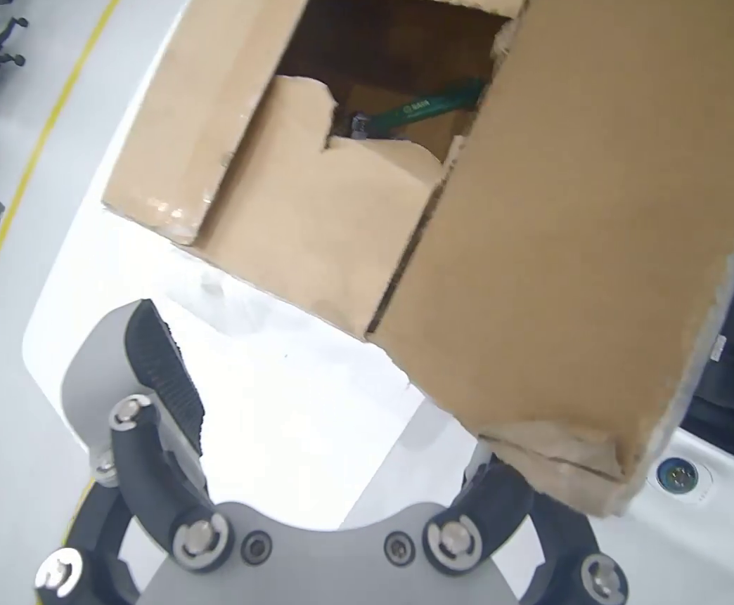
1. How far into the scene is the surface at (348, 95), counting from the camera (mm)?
Estimated at 373 mm.
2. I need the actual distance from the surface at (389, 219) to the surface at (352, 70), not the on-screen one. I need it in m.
Looks like 0.30 m.
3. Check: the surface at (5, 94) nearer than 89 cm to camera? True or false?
false
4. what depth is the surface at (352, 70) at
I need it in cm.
Maybe 37 cm.
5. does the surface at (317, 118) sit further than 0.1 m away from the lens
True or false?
true
